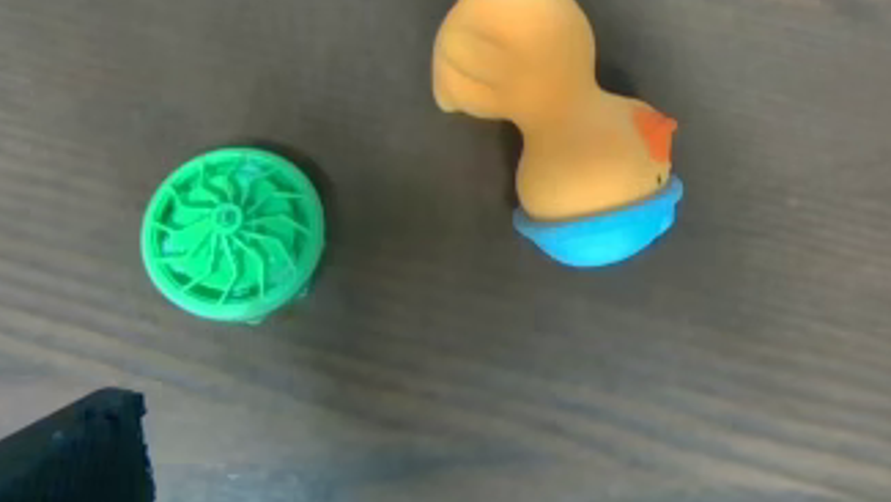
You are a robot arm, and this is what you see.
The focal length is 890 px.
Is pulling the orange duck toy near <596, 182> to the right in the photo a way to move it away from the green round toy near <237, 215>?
Yes.
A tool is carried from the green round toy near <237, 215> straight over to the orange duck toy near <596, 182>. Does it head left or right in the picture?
Right.
